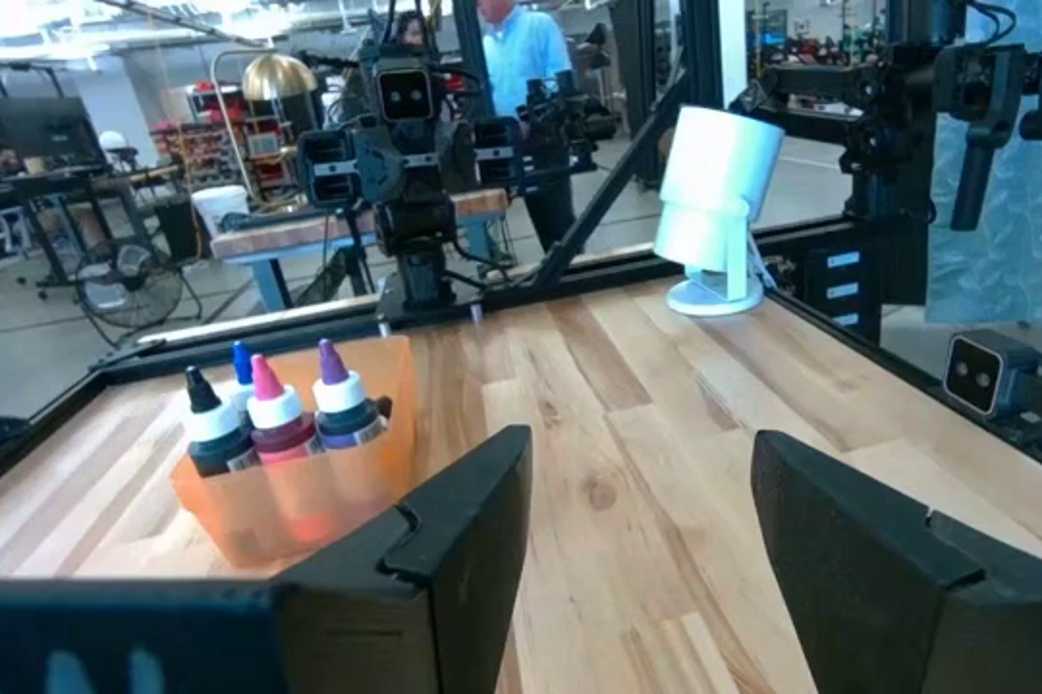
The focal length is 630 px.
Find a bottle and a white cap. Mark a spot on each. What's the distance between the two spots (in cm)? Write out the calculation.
Bottle: pixel (220, 453), depth ≈ 35.1 cm
White cap: pixel (336, 396), depth ≈ 36.1 cm
Offset across the image ≈ 7.0 cm
Depth offset = 36.1 − 35.1 = 1.0 cm
Distance = √(offset across the image² + depth offset²) = √(7.0² + 1.0²) = 7.1 cm
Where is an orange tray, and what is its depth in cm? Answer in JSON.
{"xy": [273, 509], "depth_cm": 36.0}
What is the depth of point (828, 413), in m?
0.438
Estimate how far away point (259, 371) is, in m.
0.360
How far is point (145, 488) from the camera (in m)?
0.475
